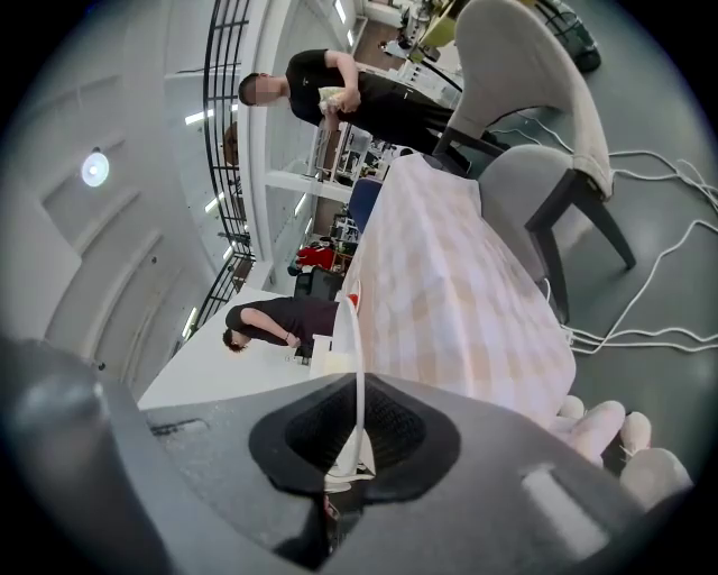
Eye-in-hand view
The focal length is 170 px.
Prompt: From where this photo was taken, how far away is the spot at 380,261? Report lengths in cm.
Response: 38 cm

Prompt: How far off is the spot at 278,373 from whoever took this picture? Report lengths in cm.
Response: 163 cm

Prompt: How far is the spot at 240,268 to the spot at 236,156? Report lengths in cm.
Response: 273 cm

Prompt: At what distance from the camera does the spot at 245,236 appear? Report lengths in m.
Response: 3.69 m

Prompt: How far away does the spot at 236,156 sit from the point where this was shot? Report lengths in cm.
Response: 223 cm

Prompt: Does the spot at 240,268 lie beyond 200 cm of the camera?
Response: Yes

